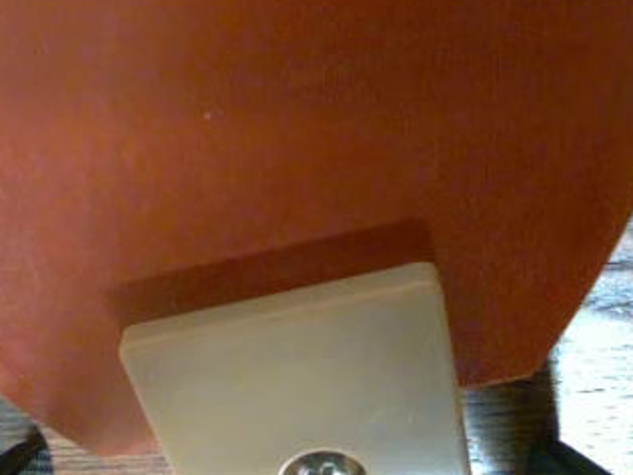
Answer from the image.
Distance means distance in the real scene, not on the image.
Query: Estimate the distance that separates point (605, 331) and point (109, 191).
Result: Approximately 2.6 inches.
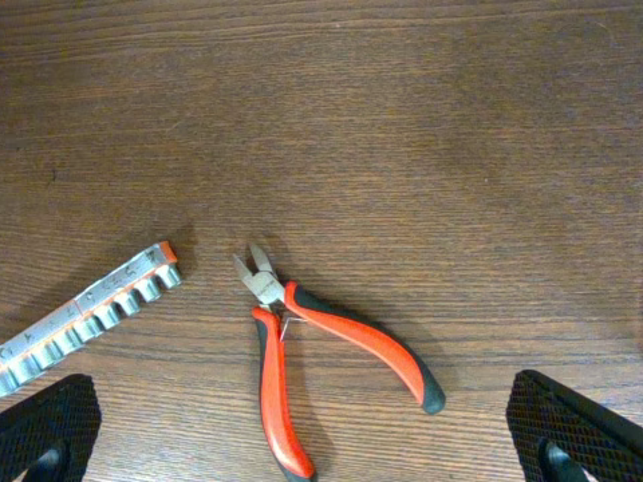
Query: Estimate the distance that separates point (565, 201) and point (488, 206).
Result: Approximately 1.3 inches.
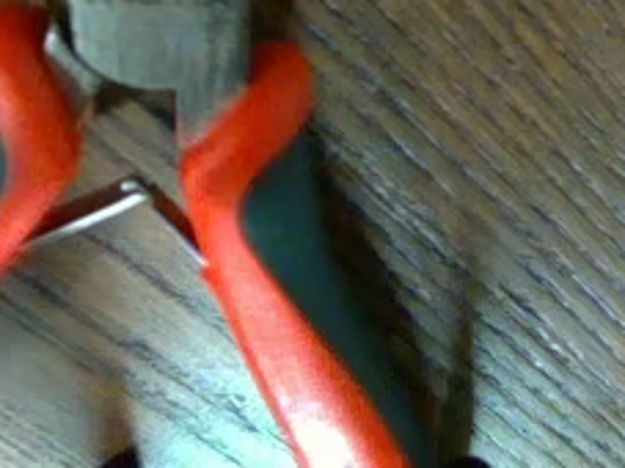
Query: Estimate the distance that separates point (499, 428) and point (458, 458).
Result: Approximately 0.3 inches.
